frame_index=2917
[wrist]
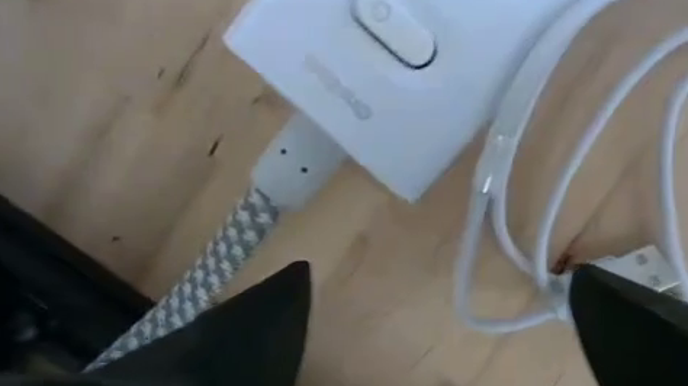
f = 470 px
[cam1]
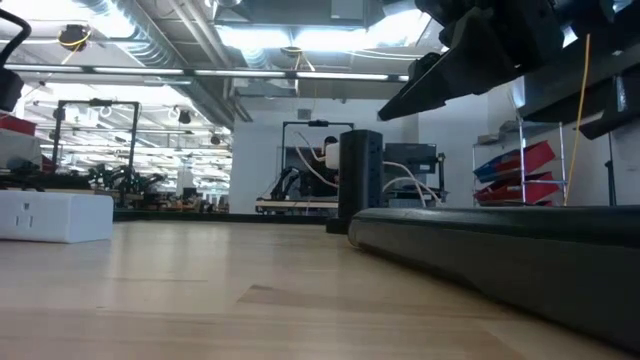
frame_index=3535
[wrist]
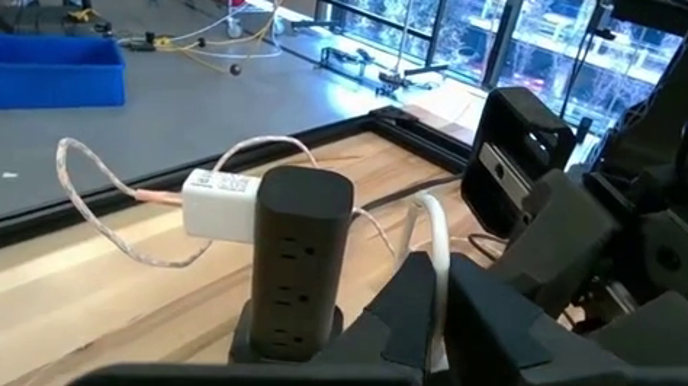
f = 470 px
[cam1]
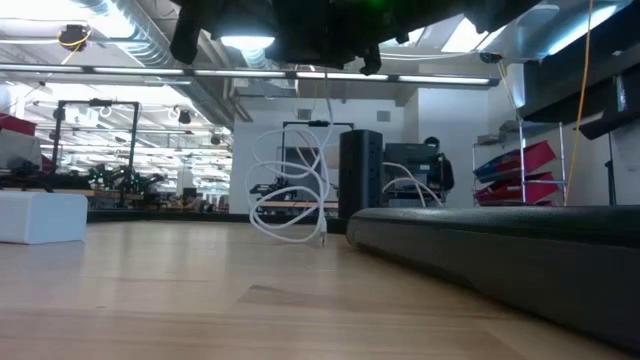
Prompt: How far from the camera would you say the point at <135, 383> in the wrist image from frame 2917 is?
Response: 4.5 cm.

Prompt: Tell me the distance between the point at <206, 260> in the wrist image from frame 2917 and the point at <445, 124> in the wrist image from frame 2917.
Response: 7.4 cm.

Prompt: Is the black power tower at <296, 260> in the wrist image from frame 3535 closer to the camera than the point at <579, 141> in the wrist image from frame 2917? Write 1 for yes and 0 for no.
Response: 0

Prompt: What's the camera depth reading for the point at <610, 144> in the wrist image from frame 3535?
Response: 49.6 cm.

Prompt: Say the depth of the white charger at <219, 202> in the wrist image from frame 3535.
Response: 30.5 cm.

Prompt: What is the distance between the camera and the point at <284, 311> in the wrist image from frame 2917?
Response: 8.3 cm.

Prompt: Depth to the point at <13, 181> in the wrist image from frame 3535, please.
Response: 192.2 cm.

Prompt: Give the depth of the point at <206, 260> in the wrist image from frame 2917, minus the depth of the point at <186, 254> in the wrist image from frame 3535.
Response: -34.7 cm.

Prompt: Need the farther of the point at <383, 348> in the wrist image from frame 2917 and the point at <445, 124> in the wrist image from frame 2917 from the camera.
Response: The point at <383, 348> in the wrist image from frame 2917.

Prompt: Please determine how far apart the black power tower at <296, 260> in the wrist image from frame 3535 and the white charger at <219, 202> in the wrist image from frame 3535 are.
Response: 6.1 cm.

